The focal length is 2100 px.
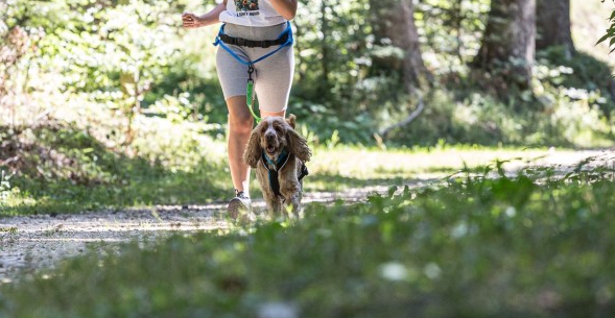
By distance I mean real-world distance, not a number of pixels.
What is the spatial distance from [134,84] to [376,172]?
359 cm

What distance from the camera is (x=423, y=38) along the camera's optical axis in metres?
44.6

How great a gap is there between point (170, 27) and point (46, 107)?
496cm

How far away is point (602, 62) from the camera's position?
5166 centimetres

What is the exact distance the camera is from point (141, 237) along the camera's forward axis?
1546 cm

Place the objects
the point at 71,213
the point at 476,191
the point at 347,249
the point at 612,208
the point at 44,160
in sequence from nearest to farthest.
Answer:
the point at 347,249
the point at 612,208
the point at 476,191
the point at 71,213
the point at 44,160

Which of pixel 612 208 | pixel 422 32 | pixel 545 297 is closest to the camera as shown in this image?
pixel 545 297

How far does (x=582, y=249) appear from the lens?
27.1ft

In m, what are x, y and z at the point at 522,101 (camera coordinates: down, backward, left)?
(-1.18, -43.34, -4.43)

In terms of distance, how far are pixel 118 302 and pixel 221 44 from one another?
898 centimetres

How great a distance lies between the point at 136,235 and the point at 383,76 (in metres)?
24.5

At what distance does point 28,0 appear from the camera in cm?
2642

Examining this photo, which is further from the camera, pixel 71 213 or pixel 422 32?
pixel 422 32

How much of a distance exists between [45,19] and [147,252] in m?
17.1

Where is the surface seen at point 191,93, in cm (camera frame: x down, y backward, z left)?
(-133, -4230, 234)

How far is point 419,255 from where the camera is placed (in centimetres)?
807

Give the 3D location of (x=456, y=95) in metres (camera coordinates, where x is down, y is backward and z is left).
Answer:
(-1.28, -42.26, -3.00)

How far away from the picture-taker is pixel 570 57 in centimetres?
5014

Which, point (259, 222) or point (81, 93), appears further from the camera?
point (81, 93)

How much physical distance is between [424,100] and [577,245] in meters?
31.5

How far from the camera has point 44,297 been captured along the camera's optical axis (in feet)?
28.8

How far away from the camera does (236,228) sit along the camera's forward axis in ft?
43.1

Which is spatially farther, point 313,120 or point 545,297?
point 313,120
